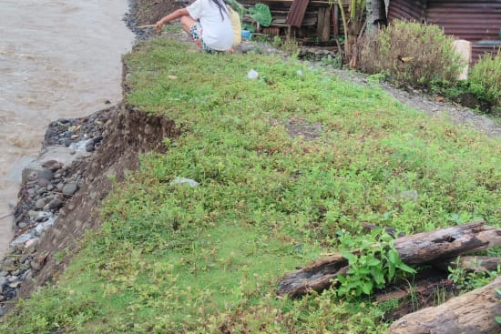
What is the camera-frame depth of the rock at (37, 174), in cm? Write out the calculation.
Edges: (21, 174), (53, 176)
Real size parallel to the image plane: about 36.8 cm
Size in pixels = sqrt((53 - 21)^2 + (176 - 174)^2) = 32 px
Focal length: about 620 px
Depth = focal length * real size / size in pixels = 620 * 36.8 / 32 = 713.0 cm
